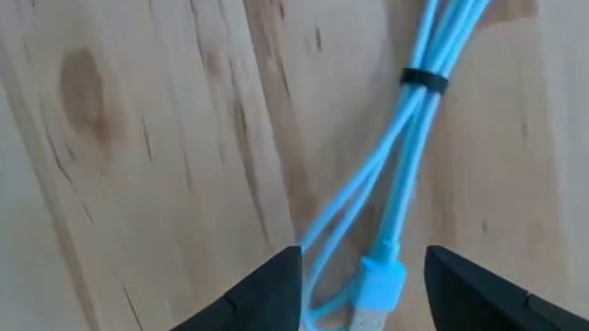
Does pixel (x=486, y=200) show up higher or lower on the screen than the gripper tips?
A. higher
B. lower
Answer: A. higher
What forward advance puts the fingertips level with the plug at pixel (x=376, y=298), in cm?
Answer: 1.2 centimetres
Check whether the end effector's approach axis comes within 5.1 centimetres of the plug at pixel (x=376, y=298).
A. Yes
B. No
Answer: A. Yes
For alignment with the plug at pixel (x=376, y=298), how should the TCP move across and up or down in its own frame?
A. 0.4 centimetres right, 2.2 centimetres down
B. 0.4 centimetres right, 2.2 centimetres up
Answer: A. 0.4 centimetres right, 2.2 centimetres down
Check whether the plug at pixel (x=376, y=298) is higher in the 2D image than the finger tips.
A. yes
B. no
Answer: B. no
